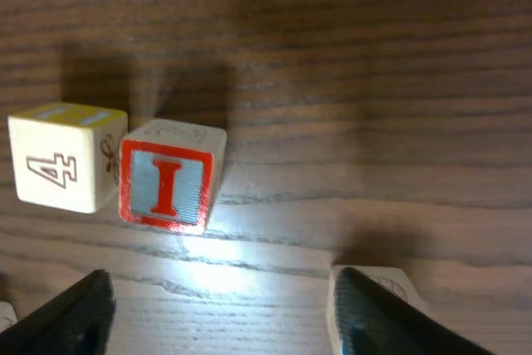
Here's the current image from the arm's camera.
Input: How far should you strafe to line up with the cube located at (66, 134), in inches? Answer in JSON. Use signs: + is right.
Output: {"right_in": -2}
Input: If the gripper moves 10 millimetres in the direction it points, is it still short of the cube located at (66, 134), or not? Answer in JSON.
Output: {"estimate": true}
